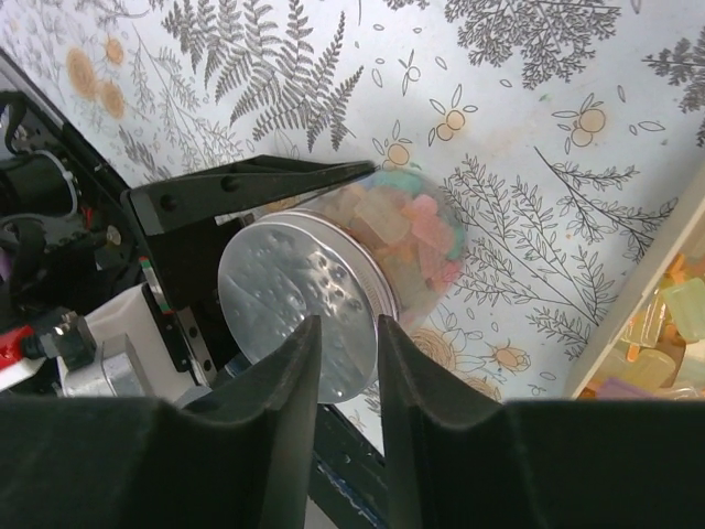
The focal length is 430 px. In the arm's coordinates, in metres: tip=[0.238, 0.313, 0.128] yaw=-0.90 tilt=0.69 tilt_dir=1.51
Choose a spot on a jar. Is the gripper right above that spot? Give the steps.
Jar: pixel (372, 248)
Going straight down, the gripper lands at: (430, 255)
Error right in the image ≈ -0.013 m
Error up in the image ≈ 0.012 m
Image right, in the arm's axes = (cos(yaw), sin(yaw)) = (cos(-0.90), sin(-0.90)) = (0.622, -0.783)
Image up, in the arm's axes = (-sin(yaw), cos(yaw)) = (0.783, 0.622)
Move = error right × image right + error up × image up = -0.013 × (0.622, -0.783) + 0.012 × (0.783, 0.622) = (0.001, 0.018) m
Target = tip + move = (0.238, 0.313) + (0.001, 0.018) = (0.239, 0.331) m
Distance to move = √(0.001² + 0.018²) = 0.018 m
Lined up (within 0.02 m)? 0.018 < 0.02, so yes
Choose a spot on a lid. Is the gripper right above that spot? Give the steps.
Lid: pixel (292, 267)
Going straight down, the gripper lands at: (430, 255)
Error right in the image ≈ -0.036 m
Error up in the image ≈ 0.008 m, ignoring height (the point only appears below the landing spot because of the viewpoint)
Image right, in the arm's axes = (cos(yaw), sin(yaw)) = (cos(-0.90), sin(-0.90)) = (0.622, -0.783)
Image up, in the arm's axes = (-sin(yaw), cos(yaw)) = (0.783, 0.622)
Move = error right × image right + error up × image up = -0.036 × (0.622, -0.783) + 0.008 × (0.783, 0.622) = (-0.016, 0.033) m
Target = tip + move = (0.238, 0.313) + (-0.016, 0.033) = (0.222, 0.346) m
Distance to move = √((-0.016)² + 0.033²) = 0.037 m
Lined up (within 0.02 m)? 0.037 ≥ 0.02, so no
